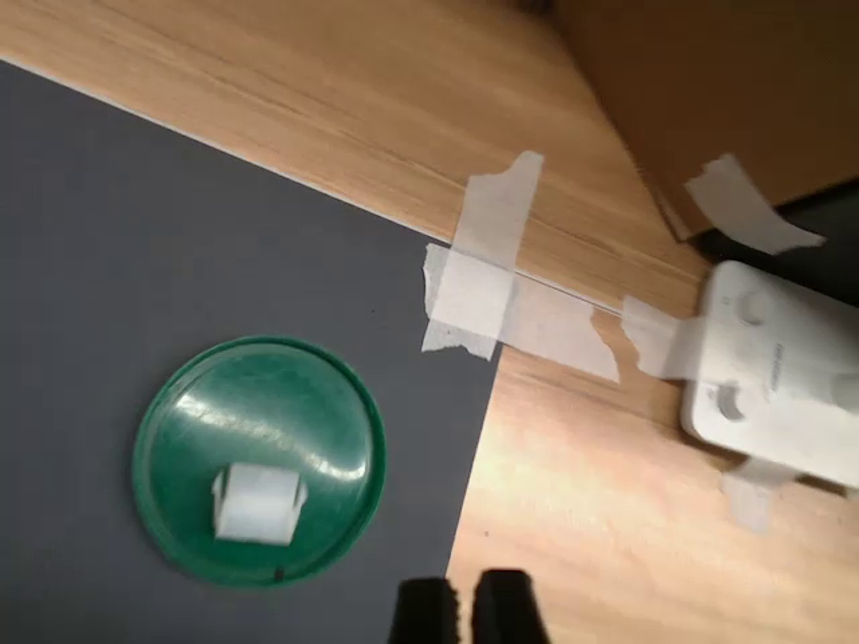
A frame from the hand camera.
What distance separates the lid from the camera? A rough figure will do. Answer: Depth: 0.29 meters.
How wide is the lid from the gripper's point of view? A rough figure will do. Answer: Around 0.09 meters, I'd say.
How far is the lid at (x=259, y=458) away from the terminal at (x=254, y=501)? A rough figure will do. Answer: Best guess: 0.02 meters.
